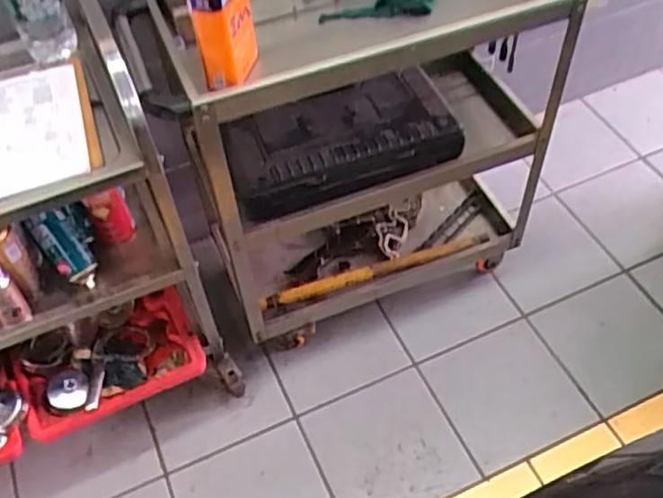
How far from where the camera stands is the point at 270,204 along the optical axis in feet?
4.417

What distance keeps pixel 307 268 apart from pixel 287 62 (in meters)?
0.599

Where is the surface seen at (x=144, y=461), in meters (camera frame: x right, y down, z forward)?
(-0.413, 0.469, 1.530)

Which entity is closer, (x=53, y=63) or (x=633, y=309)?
(x=53, y=63)

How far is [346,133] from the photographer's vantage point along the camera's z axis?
140.2 cm

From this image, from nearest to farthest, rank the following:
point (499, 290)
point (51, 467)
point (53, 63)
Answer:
point (53, 63), point (51, 467), point (499, 290)

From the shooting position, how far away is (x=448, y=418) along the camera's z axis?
1571 mm

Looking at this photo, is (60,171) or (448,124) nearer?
(60,171)

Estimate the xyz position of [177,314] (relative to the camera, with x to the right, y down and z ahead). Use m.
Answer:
(-0.330, 0.140, 1.485)

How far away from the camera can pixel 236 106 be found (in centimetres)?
102.6

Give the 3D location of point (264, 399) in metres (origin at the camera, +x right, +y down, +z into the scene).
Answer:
(-0.155, 0.349, 1.607)

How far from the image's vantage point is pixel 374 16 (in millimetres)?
1286

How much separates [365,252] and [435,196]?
235mm

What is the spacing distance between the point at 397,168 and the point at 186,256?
0.462 m

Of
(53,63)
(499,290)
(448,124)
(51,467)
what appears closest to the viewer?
(53,63)

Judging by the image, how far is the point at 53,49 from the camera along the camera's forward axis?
1.247 metres

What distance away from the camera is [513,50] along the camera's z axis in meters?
1.627

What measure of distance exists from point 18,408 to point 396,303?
0.860m

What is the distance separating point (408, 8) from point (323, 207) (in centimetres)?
39.2

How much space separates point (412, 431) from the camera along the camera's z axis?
60.58 inches

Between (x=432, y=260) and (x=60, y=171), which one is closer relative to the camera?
(x=60, y=171)

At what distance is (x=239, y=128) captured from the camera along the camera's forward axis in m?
1.443

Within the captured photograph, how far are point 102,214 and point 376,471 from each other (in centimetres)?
78.0
